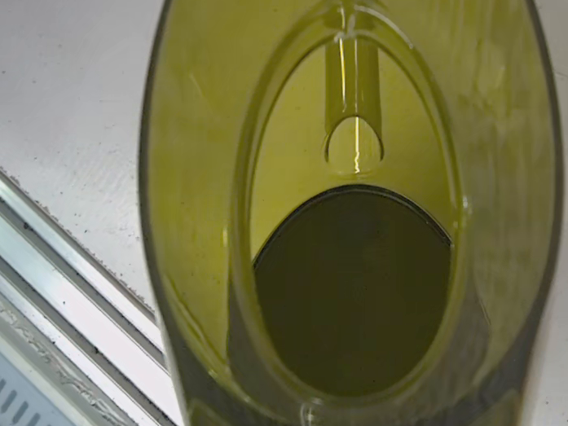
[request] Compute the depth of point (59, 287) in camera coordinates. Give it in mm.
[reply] 359 mm
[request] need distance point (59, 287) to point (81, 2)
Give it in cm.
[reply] 16.7 cm
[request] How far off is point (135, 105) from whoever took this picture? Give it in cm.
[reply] 34.4 cm
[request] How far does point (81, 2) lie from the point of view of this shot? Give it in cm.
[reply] 35.1 cm
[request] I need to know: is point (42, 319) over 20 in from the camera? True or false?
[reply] false
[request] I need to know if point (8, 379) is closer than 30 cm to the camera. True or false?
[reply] false
